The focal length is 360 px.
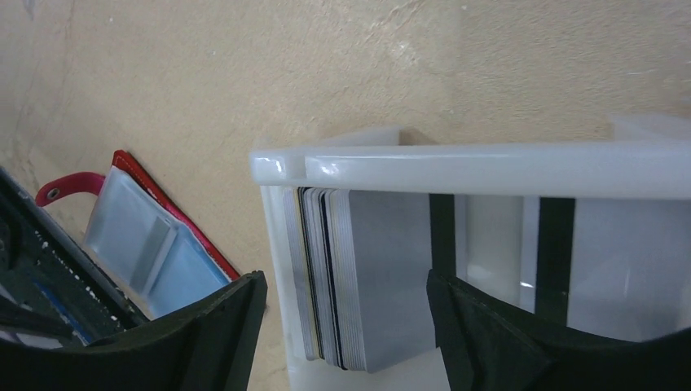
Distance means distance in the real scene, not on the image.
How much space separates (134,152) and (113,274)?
12.8 cm

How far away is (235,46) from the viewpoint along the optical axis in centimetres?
19.2

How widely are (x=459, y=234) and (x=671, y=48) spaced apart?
0.319ft

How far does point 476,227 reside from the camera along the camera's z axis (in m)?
0.16

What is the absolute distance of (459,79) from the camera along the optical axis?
0.15m

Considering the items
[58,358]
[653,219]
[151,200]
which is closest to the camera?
[58,358]

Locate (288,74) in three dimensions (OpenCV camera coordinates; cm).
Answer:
(-3.3, -6.5, 18.3)

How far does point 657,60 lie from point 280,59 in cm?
15.6

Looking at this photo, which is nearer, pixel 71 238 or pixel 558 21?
pixel 558 21

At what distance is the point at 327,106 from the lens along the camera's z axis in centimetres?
17.7

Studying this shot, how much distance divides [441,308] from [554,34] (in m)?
0.11

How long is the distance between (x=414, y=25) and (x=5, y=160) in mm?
424

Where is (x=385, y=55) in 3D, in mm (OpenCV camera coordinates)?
(15, -65, 158)

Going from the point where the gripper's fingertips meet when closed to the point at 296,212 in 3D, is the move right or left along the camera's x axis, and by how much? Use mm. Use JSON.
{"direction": "left", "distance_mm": 19}

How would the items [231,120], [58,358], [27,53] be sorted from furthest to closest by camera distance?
[27,53], [231,120], [58,358]

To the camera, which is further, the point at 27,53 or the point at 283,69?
the point at 27,53

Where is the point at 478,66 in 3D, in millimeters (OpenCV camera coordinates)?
(51, -55, 143)

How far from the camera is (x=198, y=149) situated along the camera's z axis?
0.740 feet

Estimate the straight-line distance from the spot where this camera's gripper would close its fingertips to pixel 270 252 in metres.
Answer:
0.09

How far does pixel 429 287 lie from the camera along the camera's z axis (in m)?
0.15

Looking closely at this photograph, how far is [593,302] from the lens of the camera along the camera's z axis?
0.464 feet

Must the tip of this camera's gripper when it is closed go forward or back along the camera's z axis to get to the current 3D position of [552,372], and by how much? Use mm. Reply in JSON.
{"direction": "back", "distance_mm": 89}

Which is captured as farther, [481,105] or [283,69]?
[283,69]

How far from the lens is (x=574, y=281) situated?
0.14 metres

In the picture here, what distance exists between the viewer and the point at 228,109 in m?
0.21

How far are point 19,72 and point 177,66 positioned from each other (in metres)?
0.19

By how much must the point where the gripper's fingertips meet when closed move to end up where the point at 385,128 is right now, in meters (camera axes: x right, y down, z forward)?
(0.017, -0.059, 0.014)
